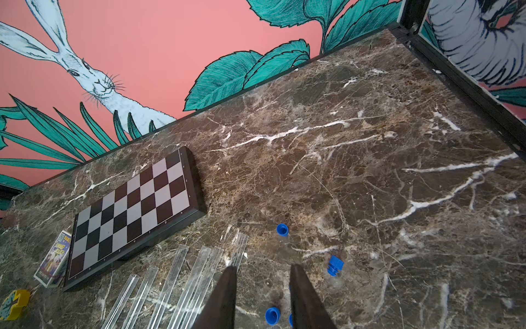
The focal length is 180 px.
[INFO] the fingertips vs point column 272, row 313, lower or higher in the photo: higher
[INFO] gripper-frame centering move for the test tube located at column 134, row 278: 22.0cm to the left, 21.1cm down
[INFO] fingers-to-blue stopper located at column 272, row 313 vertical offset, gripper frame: 16.0cm down
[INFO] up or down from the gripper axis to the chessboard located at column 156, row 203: down
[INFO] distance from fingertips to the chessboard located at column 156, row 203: 30.6cm
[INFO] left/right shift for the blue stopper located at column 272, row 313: 1.4cm to the right
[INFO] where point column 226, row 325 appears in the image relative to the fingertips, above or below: below
